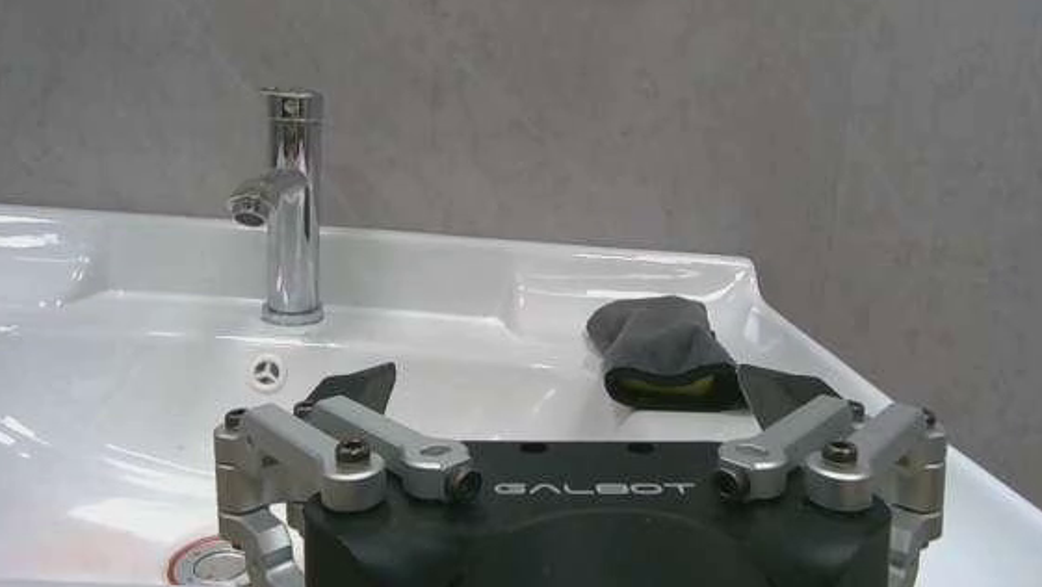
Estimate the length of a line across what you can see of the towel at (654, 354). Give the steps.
Real size: about 8.5 cm
Opposite edges: (600, 358), (726, 351)
Size in pixels = sqrt((726 - 600)^2 + (358 - 351)^2) = 126 px
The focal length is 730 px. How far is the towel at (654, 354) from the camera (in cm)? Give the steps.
Depth = focal length * real size / size in pixels = 730 * 8.5 / 126 = 49.2 cm
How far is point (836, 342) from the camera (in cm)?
70.3
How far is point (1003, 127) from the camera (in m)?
0.68
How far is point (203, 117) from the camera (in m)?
0.66
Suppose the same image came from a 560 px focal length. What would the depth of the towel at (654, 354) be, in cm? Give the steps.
Depth = focal length * real size / size in pixels = 560 * 8.5 / 126 = 37.8 cm
